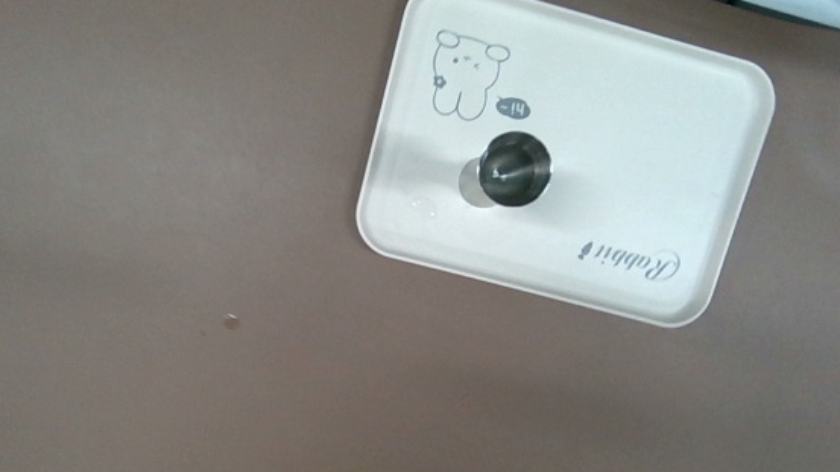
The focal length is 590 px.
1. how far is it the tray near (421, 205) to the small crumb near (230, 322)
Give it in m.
The distance is about 0.189 m.
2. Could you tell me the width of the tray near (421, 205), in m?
About 0.313 m.
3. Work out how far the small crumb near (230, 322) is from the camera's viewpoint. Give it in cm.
It's about 50.0 cm away.
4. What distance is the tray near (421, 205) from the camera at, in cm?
Estimated at 48.8 cm.
